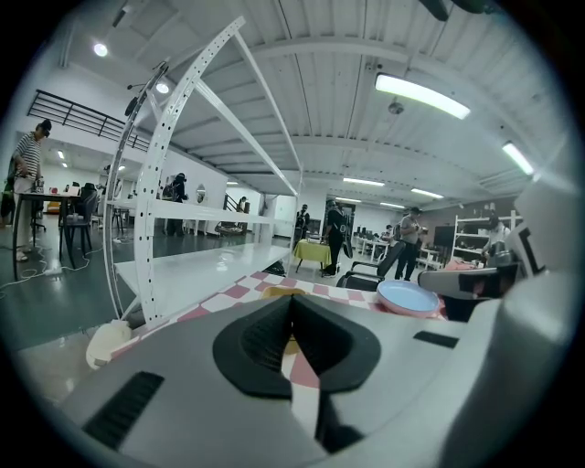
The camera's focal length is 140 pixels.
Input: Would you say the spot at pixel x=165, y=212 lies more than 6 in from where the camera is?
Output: yep
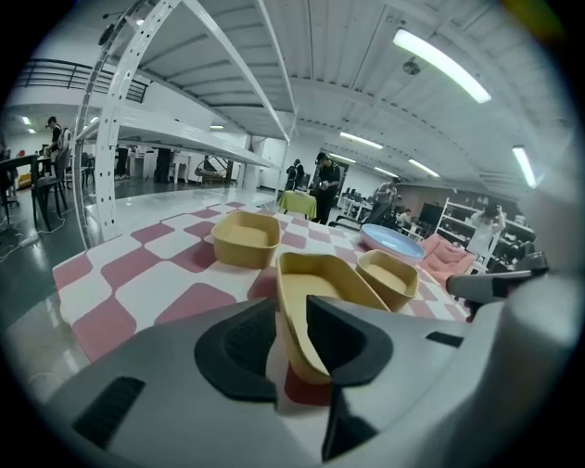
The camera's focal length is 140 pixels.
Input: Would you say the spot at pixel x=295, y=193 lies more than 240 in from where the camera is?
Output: nope
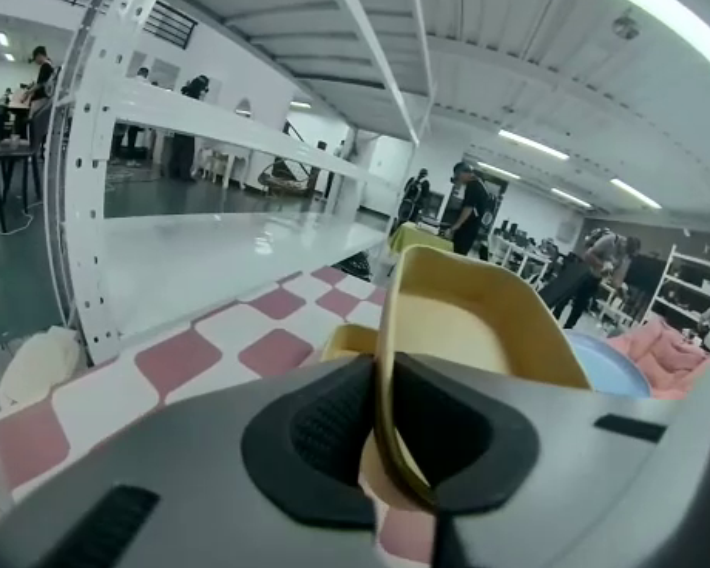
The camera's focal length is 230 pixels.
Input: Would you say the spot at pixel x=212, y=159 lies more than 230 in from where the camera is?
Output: nope
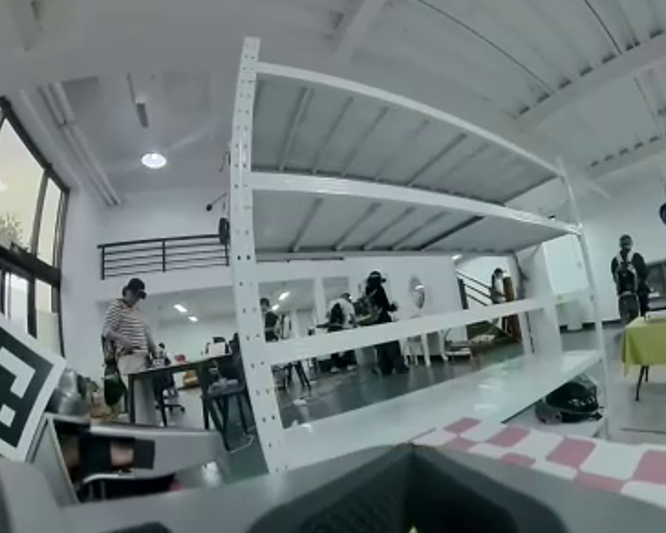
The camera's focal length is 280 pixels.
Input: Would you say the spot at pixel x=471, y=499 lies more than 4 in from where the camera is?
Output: nope
